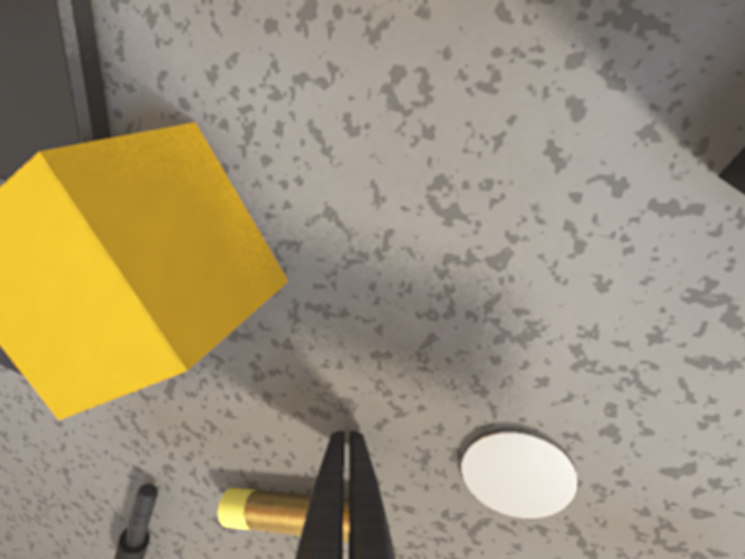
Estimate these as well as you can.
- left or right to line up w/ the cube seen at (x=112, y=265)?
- Left.
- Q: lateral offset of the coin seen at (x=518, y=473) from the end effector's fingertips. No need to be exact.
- Right: 4 centimeters.
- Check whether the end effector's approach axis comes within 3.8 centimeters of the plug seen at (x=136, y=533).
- No.
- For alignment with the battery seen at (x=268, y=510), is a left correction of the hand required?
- Yes.
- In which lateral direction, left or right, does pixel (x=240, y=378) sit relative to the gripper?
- Left.
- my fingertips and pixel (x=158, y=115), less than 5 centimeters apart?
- No.
